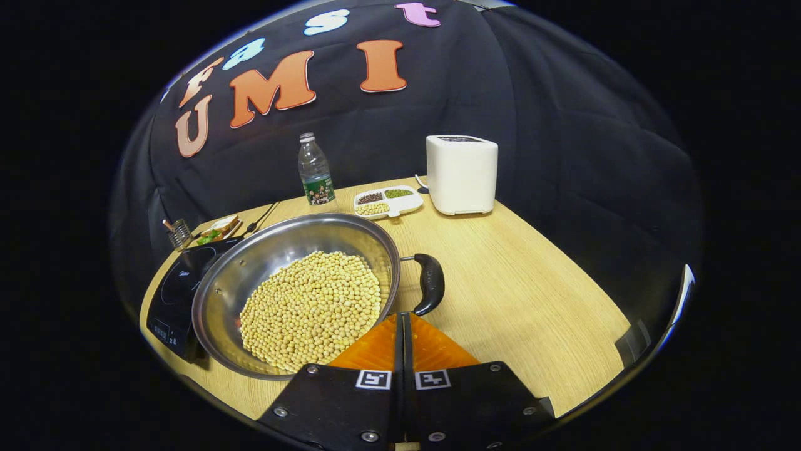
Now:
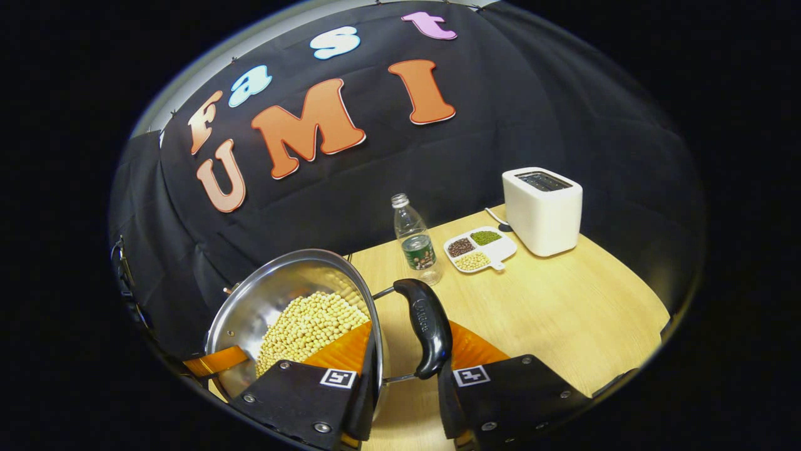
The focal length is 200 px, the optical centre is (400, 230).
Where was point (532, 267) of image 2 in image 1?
[433, 223]
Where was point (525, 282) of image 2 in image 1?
[417, 234]
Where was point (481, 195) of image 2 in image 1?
[416, 164]
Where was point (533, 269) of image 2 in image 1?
[433, 225]
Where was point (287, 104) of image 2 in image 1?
[263, 69]
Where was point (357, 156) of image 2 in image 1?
[305, 114]
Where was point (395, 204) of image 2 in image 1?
[302, 139]
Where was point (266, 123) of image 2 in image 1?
[241, 82]
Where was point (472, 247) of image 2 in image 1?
[380, 199]
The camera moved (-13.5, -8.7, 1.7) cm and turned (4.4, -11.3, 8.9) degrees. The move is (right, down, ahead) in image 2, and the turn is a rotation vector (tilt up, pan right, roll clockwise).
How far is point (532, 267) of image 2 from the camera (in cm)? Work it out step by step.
In image 1: (433, 223)
Lens distortion: too large to triangulate
Depth by eye ≈ 33.3 cm
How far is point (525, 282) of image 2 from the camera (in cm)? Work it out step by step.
In image 1: (417, 234)
Lens distortion: too large to triangulate
Depth by eye ≈ 30.8 cm
